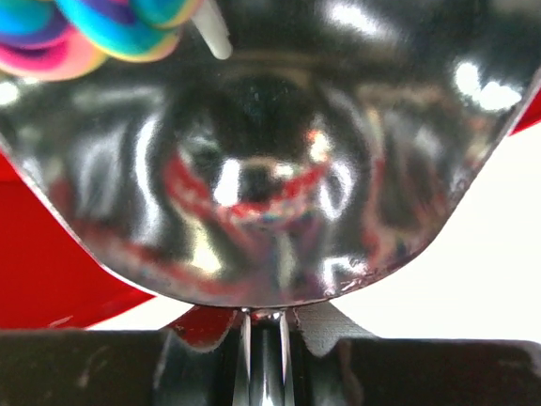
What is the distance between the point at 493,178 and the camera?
343 millimetres

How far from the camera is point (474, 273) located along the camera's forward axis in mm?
388

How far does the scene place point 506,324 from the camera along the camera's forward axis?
37.6 cm

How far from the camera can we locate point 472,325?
1.332 ft

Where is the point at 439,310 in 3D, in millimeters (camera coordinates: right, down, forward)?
(203, 130, 435)

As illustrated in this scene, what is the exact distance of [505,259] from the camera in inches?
14.09

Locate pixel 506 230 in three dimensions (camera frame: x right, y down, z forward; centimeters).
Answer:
(23.0, 2.7, 34.9)

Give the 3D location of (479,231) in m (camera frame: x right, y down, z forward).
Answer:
(0.214, 0.029, 0.369)

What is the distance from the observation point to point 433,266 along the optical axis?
42.4 centimetres

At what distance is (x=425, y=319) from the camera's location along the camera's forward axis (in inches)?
17.85

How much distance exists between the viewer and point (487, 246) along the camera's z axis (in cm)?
36.7

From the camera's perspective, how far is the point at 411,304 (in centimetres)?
46.2
